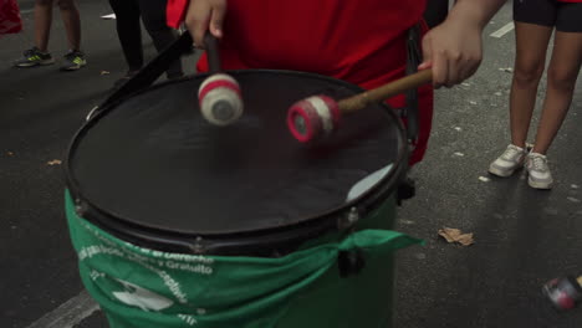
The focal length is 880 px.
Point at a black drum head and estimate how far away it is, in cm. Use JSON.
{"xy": [229, 160], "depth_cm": 147.0}
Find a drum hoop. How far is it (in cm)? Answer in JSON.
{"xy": [244, 236], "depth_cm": 129.9}
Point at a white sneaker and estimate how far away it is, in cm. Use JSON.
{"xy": [508, 162], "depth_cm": 317.0}
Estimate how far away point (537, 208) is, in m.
2.925
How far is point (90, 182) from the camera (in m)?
1.431
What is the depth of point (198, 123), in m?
1.573
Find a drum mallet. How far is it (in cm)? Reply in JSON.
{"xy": [333, 111], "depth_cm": 142.1}
